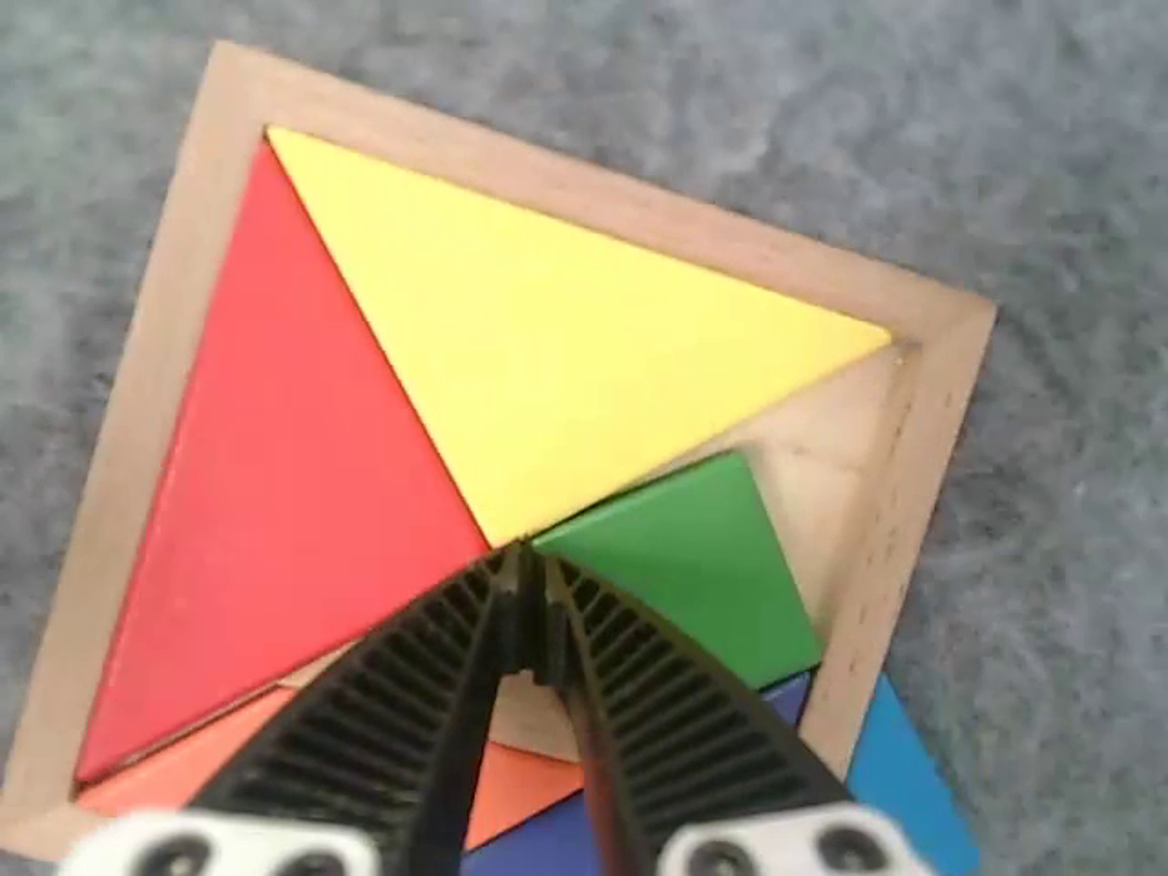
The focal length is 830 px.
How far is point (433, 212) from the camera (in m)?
0.12
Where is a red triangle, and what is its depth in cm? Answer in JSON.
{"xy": [274, 473], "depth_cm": 12.4}
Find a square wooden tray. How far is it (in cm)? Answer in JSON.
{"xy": [929, 458], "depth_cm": 13.2}
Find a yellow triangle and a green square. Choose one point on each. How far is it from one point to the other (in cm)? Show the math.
Yellow triangle: at (548, 327), depth ≈ 12.5 cm
Green square: at (694, 555), depth ≈ 12.7 cm
Difference across the image ≈ 4.1 cm
Depth difference = 12.7 - 12.5 = 0.2 cm
Distance = √(difference across the image² + depth difference²) = √(4.1² + 0.2²) = 4.1 cm
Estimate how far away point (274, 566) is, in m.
0.12
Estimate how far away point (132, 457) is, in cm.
12.2
